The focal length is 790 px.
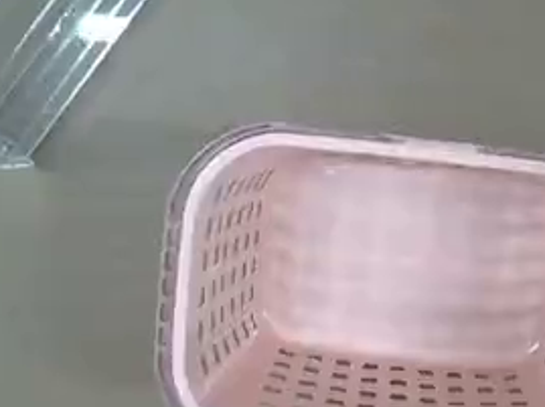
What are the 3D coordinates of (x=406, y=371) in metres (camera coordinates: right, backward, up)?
(0.104, -0.599, -0.131)

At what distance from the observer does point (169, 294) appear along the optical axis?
0.469m

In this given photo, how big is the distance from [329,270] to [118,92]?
0.214 m

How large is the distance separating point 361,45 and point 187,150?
0.520 feet

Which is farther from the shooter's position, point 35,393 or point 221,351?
point 35,393

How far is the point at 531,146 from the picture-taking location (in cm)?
59.8

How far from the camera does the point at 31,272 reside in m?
0.664

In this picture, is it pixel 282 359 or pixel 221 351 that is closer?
pixel 221 351

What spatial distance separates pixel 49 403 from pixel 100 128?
0.232 m

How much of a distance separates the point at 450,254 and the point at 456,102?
0.119m

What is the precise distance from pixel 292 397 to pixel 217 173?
176mm

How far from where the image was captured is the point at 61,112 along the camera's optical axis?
0.644 meters

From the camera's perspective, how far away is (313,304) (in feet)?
2.061

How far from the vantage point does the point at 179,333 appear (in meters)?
0.469

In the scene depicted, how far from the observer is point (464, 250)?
605 mm

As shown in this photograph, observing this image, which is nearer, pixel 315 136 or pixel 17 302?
pixel 315 136

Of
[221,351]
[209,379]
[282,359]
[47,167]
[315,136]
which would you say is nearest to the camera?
[315,136]

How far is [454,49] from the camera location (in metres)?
0.599

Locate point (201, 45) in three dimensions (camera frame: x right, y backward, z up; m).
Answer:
(-0.052, -0.626, 0.121)

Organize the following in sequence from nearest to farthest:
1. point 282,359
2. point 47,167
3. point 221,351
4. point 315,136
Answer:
point 315,136 → point 221,351 → point 282,359 → point 47,167

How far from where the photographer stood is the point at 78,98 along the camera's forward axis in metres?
0.644

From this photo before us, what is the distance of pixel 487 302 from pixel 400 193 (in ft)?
0.368

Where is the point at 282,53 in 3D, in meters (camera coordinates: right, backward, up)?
(0.009, -0.618, 0.115)
